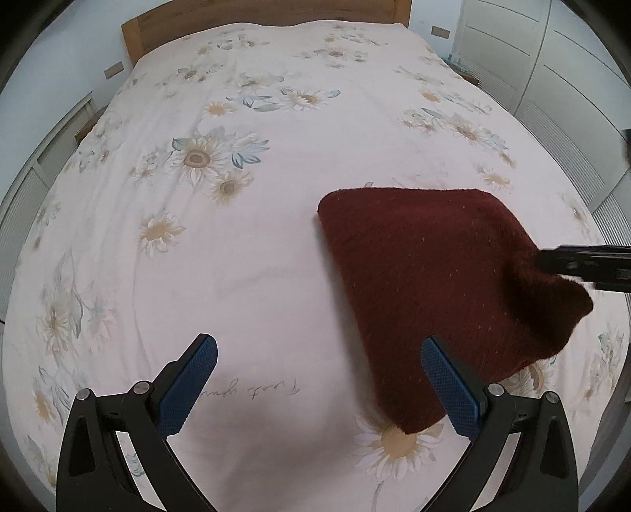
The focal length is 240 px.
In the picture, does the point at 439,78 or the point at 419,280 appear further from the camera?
the point at 439,78

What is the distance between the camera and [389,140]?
1.217 feet

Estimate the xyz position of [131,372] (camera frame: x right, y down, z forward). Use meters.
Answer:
(-0.209, 0.121, 0.194)

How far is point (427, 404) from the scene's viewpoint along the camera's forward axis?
0.148 meters

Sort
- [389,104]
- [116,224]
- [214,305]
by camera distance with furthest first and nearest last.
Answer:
[389,104]
[116,224]
[214,305]

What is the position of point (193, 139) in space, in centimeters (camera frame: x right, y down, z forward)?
(-24.1, -24.4, 38.0)

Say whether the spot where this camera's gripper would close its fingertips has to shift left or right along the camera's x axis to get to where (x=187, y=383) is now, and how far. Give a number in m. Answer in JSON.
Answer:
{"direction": "left", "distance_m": 0.050}

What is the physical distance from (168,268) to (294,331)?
0.171m

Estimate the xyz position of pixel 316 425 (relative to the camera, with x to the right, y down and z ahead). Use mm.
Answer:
(-1, 145, 184)

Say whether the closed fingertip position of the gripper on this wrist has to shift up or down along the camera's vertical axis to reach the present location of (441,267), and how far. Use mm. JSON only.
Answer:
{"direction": "up", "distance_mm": 33}

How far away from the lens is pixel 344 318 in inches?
9.08

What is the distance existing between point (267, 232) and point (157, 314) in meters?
0.162

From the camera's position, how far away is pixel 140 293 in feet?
0.777

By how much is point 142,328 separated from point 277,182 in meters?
0.255

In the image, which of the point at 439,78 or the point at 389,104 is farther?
the point at 439,78

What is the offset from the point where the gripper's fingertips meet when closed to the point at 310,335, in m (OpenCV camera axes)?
(-0.007, 0.032, 0.092)

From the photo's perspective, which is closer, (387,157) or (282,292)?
(282,292)

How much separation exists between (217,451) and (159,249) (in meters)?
0.245

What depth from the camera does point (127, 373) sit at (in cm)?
19.2

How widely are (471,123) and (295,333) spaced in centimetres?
63.2

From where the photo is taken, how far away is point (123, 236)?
0.273 metres

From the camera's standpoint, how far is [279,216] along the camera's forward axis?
28.6cm

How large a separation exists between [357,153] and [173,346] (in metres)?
0.362

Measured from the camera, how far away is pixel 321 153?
345 mm

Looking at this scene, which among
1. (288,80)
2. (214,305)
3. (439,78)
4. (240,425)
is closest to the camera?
(240,425)

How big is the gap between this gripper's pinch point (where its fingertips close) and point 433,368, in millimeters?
65

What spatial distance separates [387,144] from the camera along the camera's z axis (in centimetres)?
36.4
